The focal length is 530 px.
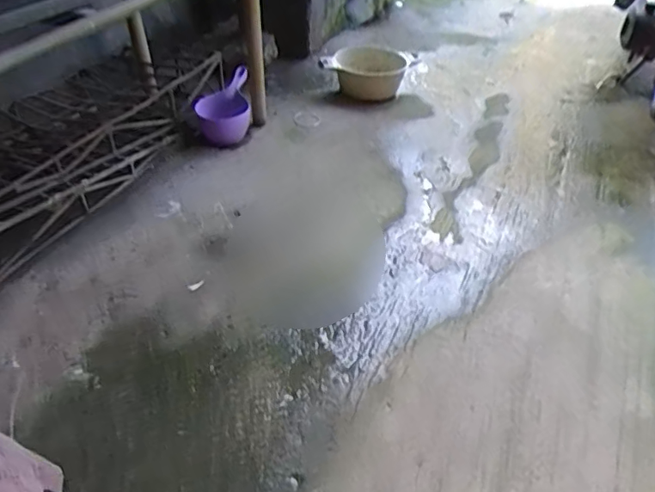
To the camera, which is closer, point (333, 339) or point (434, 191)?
point (333, 339)

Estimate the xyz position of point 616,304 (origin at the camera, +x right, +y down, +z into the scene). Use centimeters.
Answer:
(59.5, 11.9, 109.8)

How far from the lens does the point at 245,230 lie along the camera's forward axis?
1272 mm

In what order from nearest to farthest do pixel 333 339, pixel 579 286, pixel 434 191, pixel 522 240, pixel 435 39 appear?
pixel 333 339, pixel 579 286, pixel 522 240, pixel 434 191, pixel 435 39

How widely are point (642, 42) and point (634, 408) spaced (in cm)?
114.4

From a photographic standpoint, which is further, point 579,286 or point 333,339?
point 579,286

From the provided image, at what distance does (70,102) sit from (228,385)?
3.346 ft

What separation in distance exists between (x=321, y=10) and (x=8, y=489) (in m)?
2.189

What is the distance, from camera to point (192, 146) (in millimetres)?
1569

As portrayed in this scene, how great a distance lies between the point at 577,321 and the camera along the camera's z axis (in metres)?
1.055

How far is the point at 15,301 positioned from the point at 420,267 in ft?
2.766

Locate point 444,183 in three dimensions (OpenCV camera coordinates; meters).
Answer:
(0.321, -0.171, 1.460)

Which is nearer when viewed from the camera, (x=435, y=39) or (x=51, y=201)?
(x=51, y=201)

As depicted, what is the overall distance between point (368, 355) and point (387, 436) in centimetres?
16.7

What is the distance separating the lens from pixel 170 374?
93.2 centimetres

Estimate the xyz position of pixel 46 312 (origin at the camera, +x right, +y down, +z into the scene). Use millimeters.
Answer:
(-561, 133, 1068)

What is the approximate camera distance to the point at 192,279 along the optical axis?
1120mm

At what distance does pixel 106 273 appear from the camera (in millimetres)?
1118

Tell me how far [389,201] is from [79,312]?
2.511 feet

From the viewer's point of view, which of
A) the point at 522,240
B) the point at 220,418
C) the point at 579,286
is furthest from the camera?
the point at 522,240

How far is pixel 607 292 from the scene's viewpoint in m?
1.125

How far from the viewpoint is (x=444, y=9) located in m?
2.451

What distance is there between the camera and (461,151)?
5.284ft
